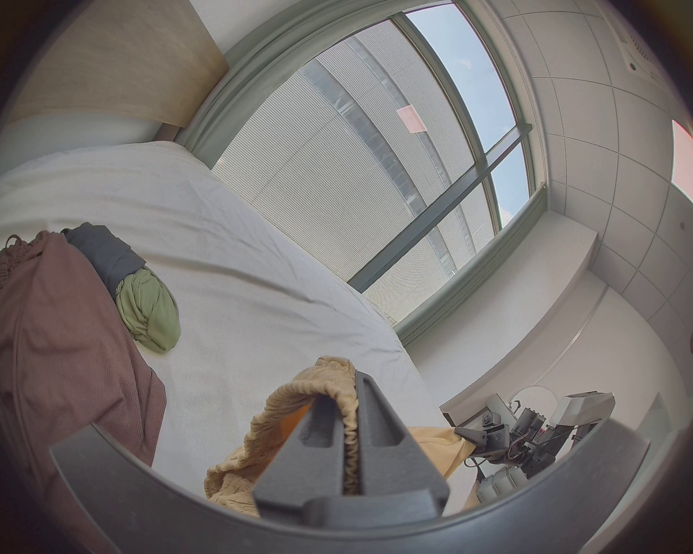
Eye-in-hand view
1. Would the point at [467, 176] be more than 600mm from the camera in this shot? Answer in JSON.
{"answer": true}
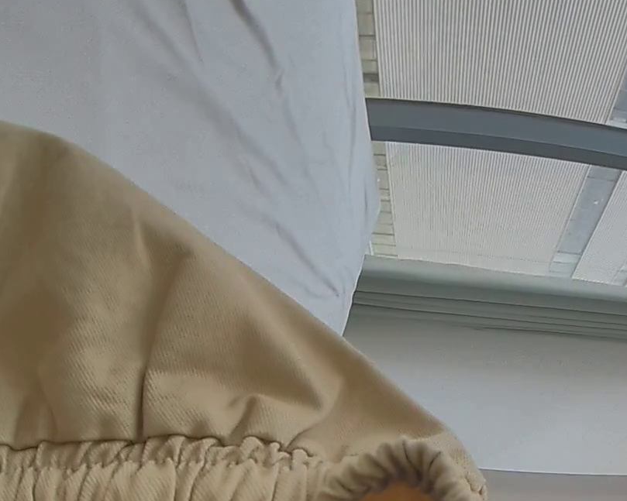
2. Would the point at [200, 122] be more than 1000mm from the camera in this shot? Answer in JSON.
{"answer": false}
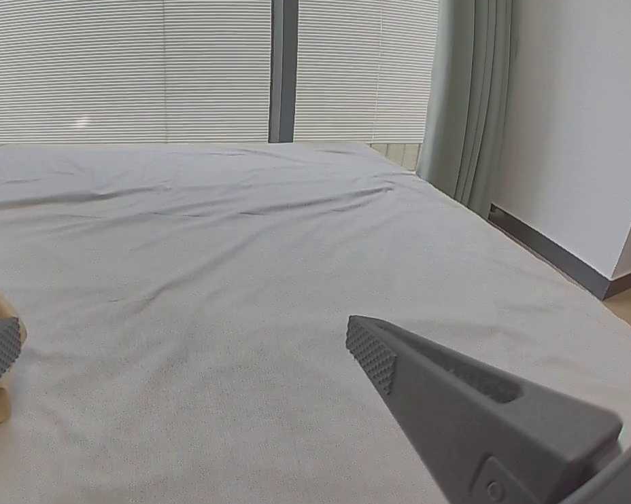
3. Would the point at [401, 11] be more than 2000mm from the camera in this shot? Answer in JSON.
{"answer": false}
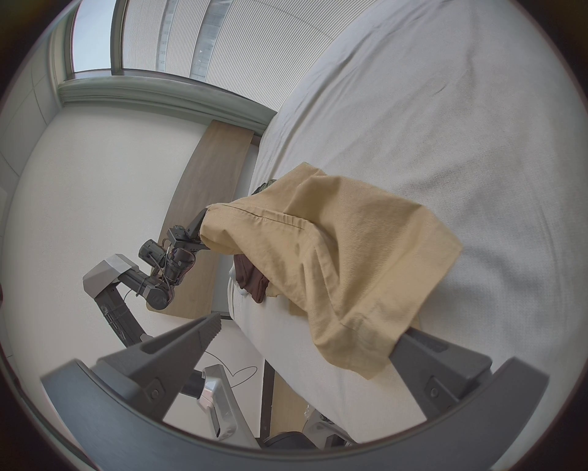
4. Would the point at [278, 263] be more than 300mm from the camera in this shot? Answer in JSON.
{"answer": false}
